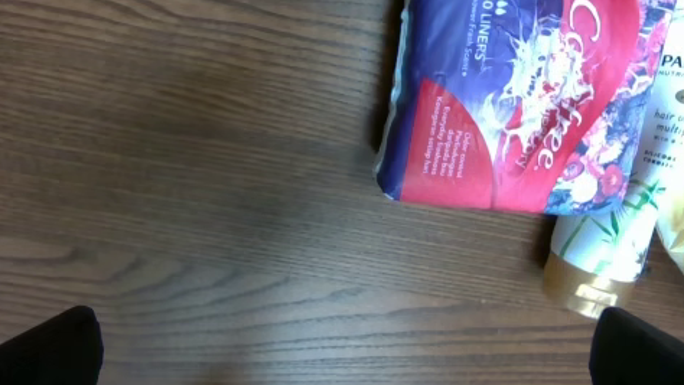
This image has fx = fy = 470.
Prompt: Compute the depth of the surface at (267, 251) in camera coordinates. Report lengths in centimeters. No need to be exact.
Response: around 30 cm

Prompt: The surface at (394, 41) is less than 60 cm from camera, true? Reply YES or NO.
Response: YES

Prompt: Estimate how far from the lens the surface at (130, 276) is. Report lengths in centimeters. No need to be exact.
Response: around 30 cm

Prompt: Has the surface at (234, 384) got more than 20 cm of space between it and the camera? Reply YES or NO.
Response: YES

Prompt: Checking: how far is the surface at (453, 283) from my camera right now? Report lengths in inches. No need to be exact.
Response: around 12 in

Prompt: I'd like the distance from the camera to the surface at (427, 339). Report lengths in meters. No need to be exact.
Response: around 0.33 m

